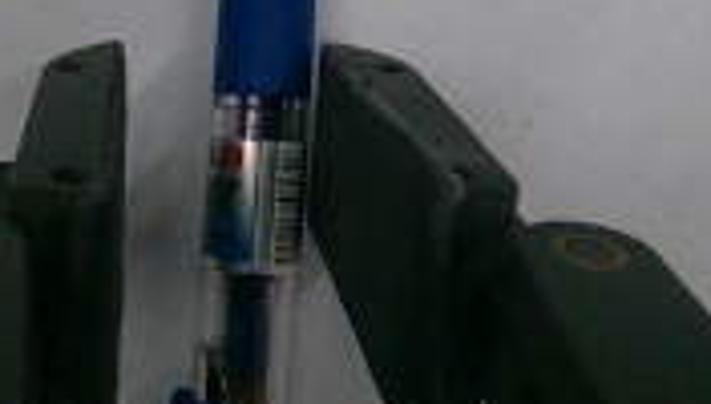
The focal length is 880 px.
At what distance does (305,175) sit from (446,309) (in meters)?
0.024

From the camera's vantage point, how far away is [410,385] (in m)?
0.085

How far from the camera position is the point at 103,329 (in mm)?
69

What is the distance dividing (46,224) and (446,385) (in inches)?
1.46

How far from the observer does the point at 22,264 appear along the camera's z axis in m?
0.063

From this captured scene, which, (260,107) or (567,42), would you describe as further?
(567,42)

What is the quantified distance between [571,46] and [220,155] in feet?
0.159

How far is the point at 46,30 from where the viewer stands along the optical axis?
107 millimetres

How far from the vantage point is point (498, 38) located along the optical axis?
0.374ft

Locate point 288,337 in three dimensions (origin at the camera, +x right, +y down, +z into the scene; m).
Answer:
(-0.007, 0.014, 0.096)

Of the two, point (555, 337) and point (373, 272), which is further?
point (373, 272)

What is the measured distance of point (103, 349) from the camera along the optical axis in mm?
70

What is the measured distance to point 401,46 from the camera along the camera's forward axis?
0.368 feet

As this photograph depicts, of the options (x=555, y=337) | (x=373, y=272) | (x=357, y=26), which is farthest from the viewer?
(x=357, y=26)

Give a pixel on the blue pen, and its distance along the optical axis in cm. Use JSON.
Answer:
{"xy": [260, 30], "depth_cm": 9.2}

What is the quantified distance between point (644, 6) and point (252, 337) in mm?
64

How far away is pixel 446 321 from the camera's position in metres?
0.079

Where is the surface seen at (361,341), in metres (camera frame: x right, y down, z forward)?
(0.000, 0.014, 0.092)
